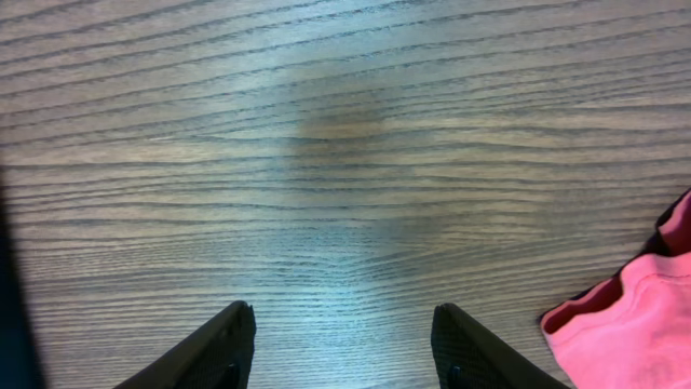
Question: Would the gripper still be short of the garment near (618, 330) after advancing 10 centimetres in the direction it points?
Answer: no

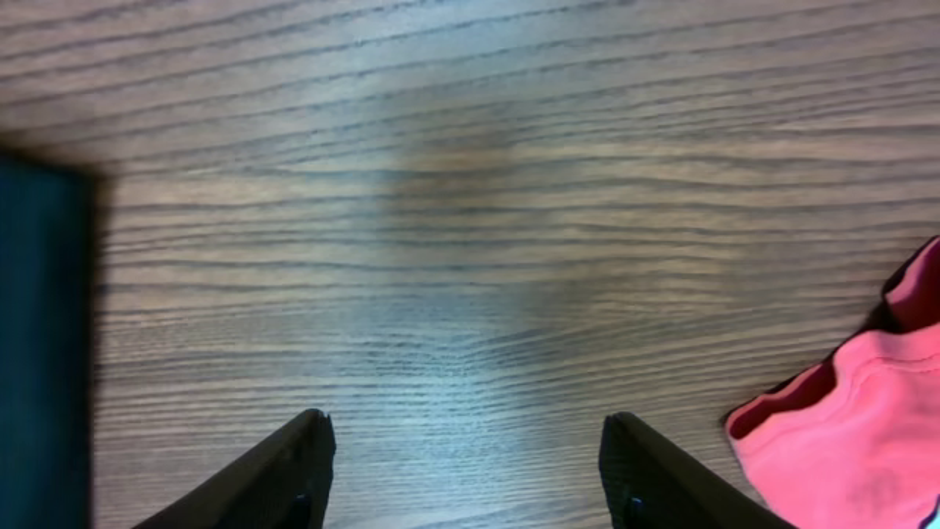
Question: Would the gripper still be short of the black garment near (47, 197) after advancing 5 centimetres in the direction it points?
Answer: yes

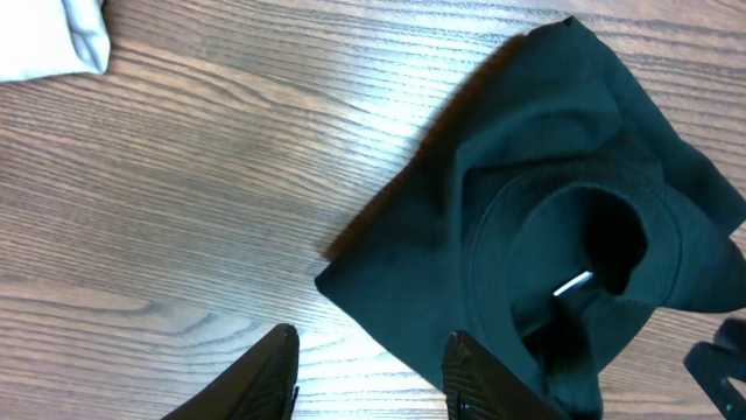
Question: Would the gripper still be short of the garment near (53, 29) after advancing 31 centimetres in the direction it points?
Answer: no

